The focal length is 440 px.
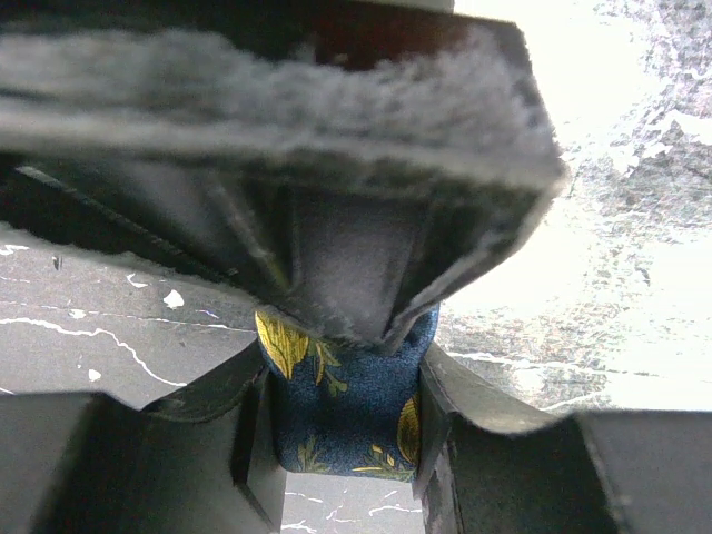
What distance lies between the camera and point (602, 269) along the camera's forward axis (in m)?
0.14

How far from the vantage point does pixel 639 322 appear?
0.501ft

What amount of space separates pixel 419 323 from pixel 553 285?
69 mm

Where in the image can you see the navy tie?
[348,428]

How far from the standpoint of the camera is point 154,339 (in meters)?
0.16

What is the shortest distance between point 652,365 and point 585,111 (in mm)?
100

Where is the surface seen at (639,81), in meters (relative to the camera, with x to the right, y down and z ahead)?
(0.079, -0.053, 0.120)

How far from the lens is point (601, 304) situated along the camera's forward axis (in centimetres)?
15.0

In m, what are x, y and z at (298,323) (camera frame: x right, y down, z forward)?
(-0.011, 0.010, 0.082)

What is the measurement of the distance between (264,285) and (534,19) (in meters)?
0.10

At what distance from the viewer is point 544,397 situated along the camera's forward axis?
0.17 metres

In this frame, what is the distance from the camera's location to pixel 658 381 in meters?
0.16

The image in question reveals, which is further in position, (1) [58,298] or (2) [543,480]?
(1) [58,298]

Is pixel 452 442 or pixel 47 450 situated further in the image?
pixel 452 442

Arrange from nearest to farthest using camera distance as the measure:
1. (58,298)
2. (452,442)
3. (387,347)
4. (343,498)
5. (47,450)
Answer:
(47,450) → (452,442) → (387,347) → (58,298) → (343,498)

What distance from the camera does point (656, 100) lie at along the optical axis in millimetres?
122

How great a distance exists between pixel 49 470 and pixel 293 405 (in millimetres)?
71

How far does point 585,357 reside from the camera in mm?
159
